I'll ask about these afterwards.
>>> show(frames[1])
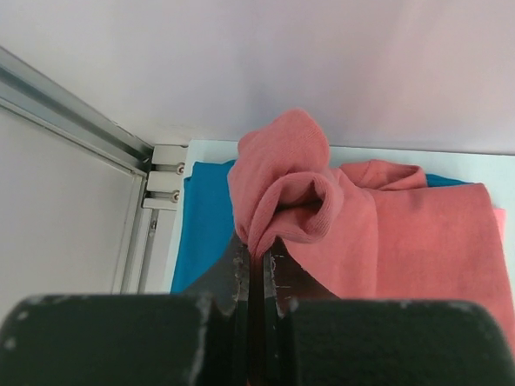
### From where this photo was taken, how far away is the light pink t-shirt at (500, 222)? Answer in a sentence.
The image puts the light pink t-shirt at (500, 222) at a depth of 10.0in.

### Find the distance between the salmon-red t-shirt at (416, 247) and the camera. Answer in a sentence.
Seen from the camera, the salmon-red t-shirt at (416, 247) lies at a depth of 9.4in.

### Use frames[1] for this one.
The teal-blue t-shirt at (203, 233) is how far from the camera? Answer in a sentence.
The scene depth at the teal-blue t-shirt at (203, 233) is 11.1in.

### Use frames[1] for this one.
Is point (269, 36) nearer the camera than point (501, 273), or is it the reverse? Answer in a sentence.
For point (269, 36) versus point (501, 273), closer to the camera is point (269, 36).

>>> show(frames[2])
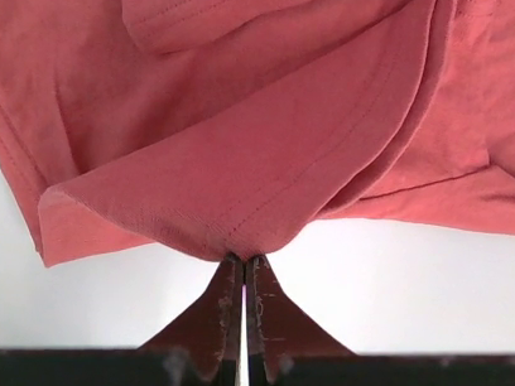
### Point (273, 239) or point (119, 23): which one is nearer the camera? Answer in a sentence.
The nearer to the camera, of point (273, 239) and point (119, 23), is point (273, 239).

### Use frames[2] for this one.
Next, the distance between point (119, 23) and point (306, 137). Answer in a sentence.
From point (119, 23) to point (306, 137) it is 3.8in.

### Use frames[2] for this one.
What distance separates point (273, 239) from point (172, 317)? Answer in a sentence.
Point (273, 239) and point (172, 317) are 5.9in apart.

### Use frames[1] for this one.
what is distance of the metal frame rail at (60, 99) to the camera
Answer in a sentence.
Measured from the camera, the metal frame rail at (60, 99) is 10.4in away.

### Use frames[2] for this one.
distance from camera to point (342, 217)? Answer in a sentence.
Point (342, 217) lies at roughly 9.7in from the camera.

